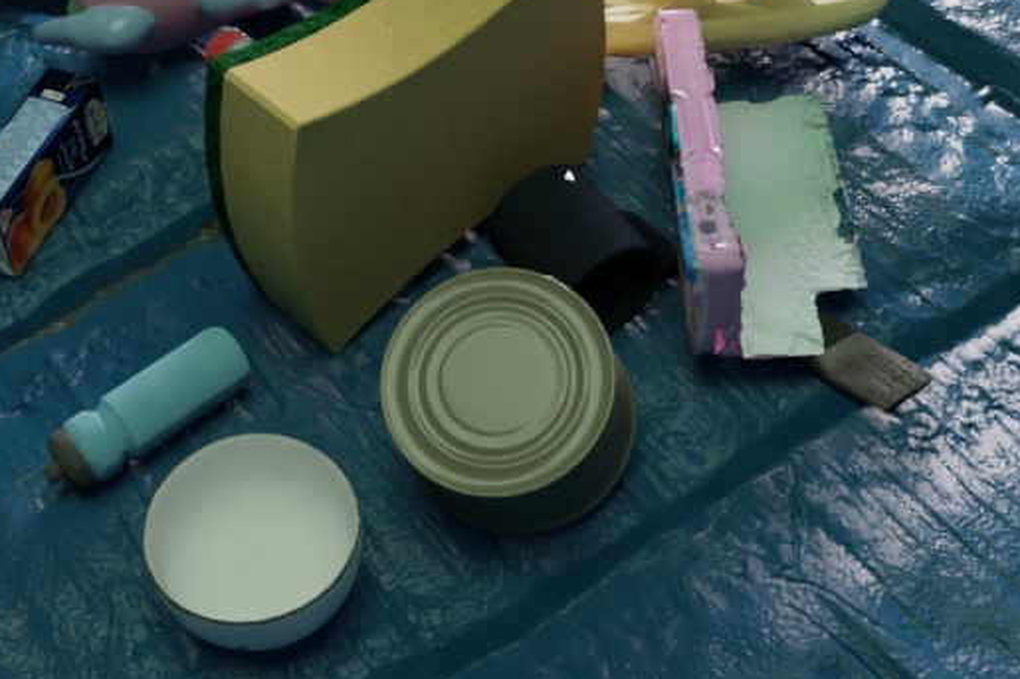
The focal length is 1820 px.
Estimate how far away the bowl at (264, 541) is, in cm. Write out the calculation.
Endpoints: (141, 541), (361, 541)
Actual size: about 11.5 cm
Size in pixels = 361 - 141 = 220 px
Distance = focal length * actual size / size in pixels = 1820 * 11.5 / 220 = 95.1 cm
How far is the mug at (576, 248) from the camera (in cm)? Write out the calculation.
Endpoints: (509, 189), (648, 303)
Actual size: about 10.5 cm
Size in pixels = sqrt((648 - 509)^2 + (303 - 189)^2) = 180 px
Distance = focal length * actual size / size in pixels = 1820 * 10.5 / 180 = 106.2 cm
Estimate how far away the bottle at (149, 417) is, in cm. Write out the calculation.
Endpoints: (46, 478), (242, 347)
Actual size: about 13.4 cm
Size in pixels = sqrt((242 - 46)^2 + (478 - 347)^2) = 236 px
Distance = focal length * actual size / size in pixels = 1820 * 13.4 / 236 = 103.3 cm
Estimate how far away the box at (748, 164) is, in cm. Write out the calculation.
Endpoints: (691, 9), (735, 357)
Actual size: about 20.5 cm
Size in pixels = sqrt((735 - 691)^2 + (357 - 9)^2) = 351 px
Distance = focal length * actual size / size in pixels = 1820 * 20.5 / 351 = 106.3 cm
